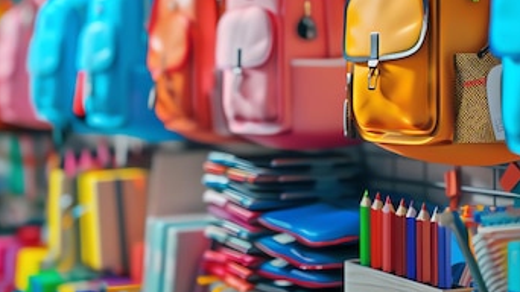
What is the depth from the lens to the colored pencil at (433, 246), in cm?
146.8
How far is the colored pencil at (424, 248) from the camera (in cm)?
148.1
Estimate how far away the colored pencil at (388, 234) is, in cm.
154.9
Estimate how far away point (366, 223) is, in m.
1.606
